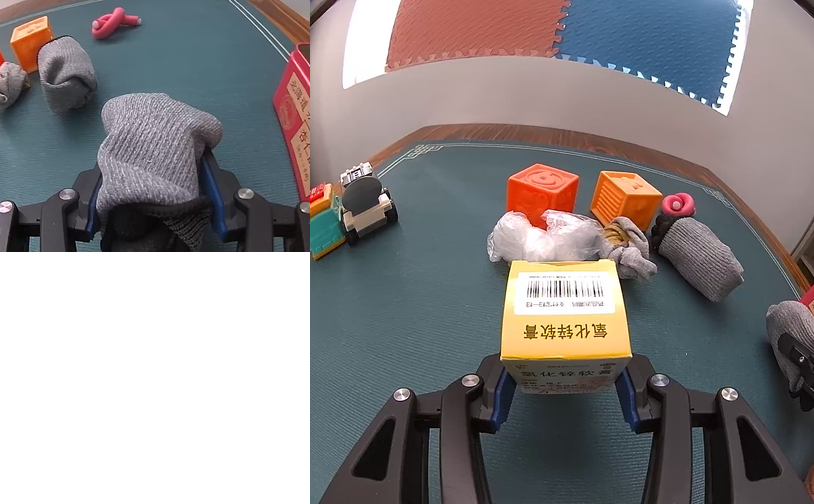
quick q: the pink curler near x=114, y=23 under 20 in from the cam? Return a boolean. True
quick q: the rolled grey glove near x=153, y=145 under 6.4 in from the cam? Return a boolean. True
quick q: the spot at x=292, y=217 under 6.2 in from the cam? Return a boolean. True
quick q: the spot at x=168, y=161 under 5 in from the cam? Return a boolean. True
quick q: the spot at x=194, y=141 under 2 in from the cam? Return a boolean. False
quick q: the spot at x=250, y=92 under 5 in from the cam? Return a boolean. False
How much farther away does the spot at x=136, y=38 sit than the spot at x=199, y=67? 2.1 in.
